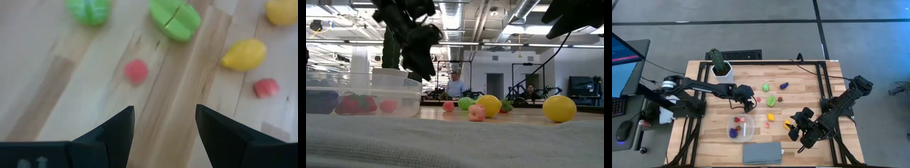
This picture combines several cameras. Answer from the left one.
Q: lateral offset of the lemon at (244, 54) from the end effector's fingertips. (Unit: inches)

right by 4.3 in

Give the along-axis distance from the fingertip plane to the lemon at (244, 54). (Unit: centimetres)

9.6 cm

